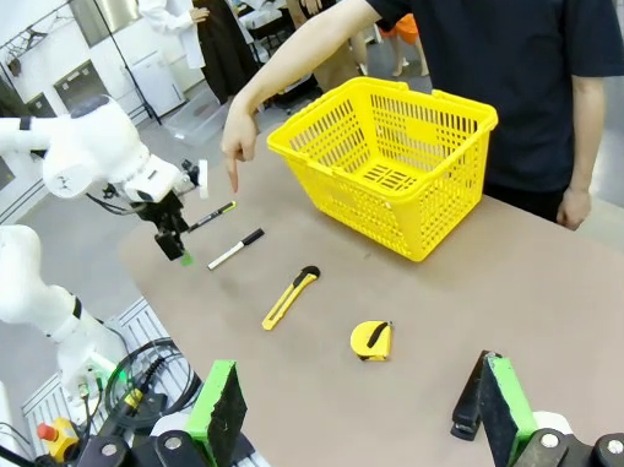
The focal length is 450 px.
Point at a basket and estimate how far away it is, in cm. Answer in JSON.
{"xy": [388, 157], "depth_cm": 95.4}
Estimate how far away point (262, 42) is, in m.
2.988
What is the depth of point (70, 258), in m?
2.722
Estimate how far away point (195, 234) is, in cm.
97.3
